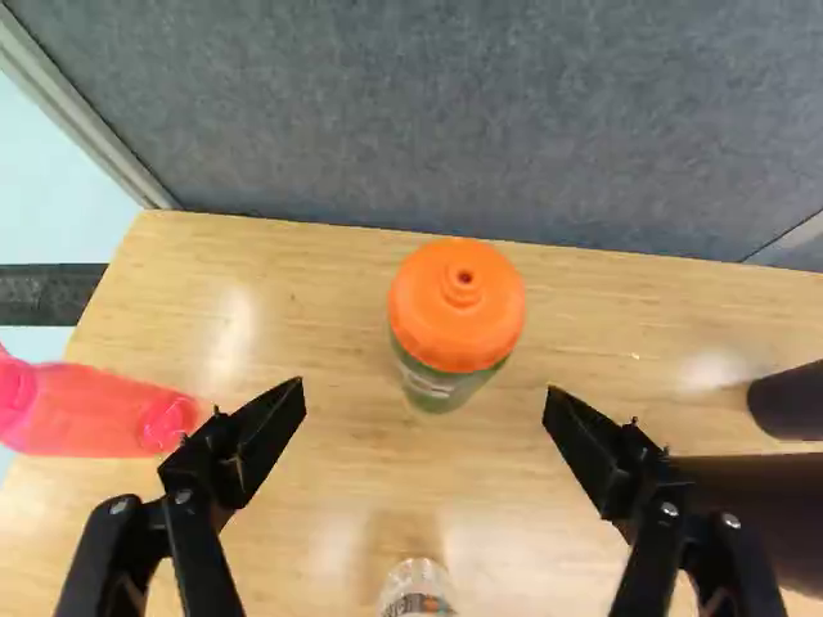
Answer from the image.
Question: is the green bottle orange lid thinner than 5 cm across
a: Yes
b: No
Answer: b

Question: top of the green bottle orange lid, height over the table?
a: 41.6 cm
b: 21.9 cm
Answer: b

